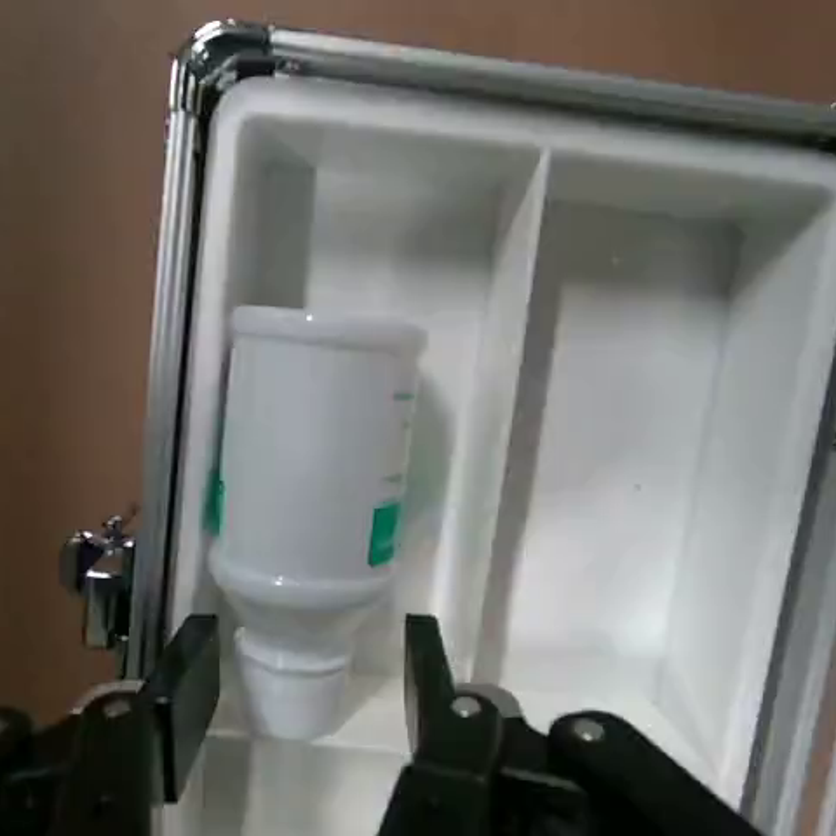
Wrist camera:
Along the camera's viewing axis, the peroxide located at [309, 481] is 14 centimeters out.
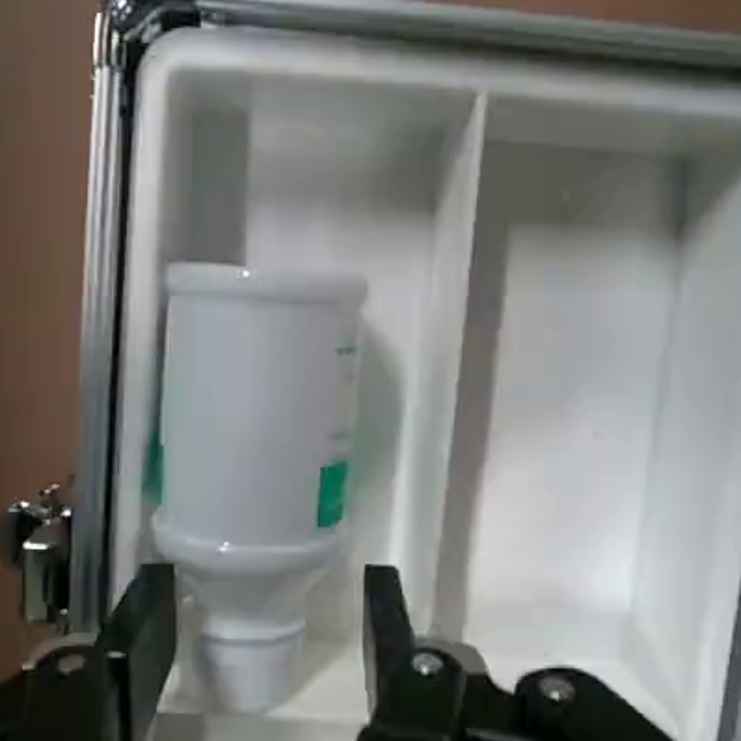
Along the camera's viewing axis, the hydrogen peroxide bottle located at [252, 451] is 15 centimeters out.
